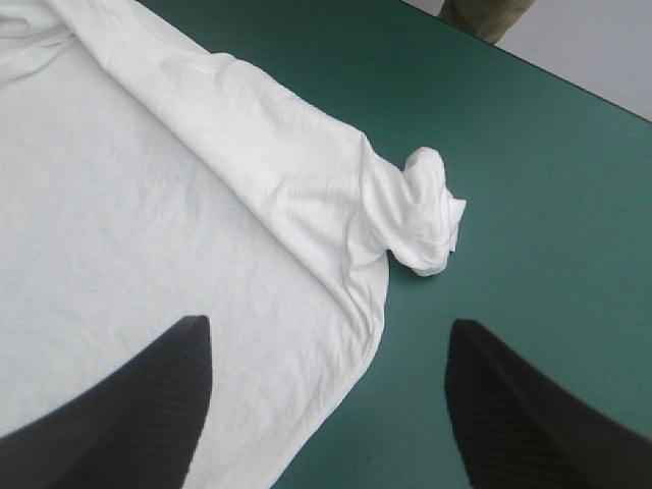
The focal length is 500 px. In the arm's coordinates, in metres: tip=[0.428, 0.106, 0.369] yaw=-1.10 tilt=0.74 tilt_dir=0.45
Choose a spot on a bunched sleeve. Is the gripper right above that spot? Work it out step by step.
Bunched sleeve: at (427, 219)
Going straight down, the gripper lands at: (314, 400)
Offset right in the picture ~ 0.087 m
Offset up in the picture ~ 0.138 m
Picture right, in the arm's axes = (cos(yaw), sin(yaw)) = (cos(-1.10), sin(-1.10)) = (0.454, -0.891)
Picture up, in the arm's axes = (-sin(yaw), cos(yaw)) = (0.891, 0.454)
Move = offset right * picture right + offset up * picture up = 0.087 * (0.454, -0.891) + 0.138 * (0.891, 0.454) = (0.162, -0.015) m
Goal = tip + move = (0.428, 0.106) + (0.162, -0.015) = (0.590, 0.091) m
Distance to move = sqrt(0.162**2 + (-0.015)**2) = 0.163 m
Lined up (within 0.02 m)? 0.163 >= 0.02, so no
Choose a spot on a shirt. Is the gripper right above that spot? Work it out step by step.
Shirt: at (154, 183)
Going straight down, the gripper lands at: (314, 400)
Offset right in the picture ~ -0.147 m
Offset up in the picture ~ 0.179 m
Picture right, in the arm's axes = (cos(yaw), sin(yaw)) = (cos(-1.10), sin(-1.10)) = (0.454, -0.891)
Picture up, in the arm's axes = (-sin(yaw), cos(yaw)) = (0.891, 0.454)
Move = offset right * picture right + offset up * picture up = -0.147 * (0.454, -0.891) + 0.179 * (0.891, 0.454) = (0.093, 0.212) m
Goal = tip + move = (0.428, 0.106) + (0.093, 0.212) = (0.521, 0.318) m
Distance to move = sqrt(0.093**2 + 0.212**2) = 0.232 m
Lined up (within 0.02 m)? 0.232 >= 0.02, so no
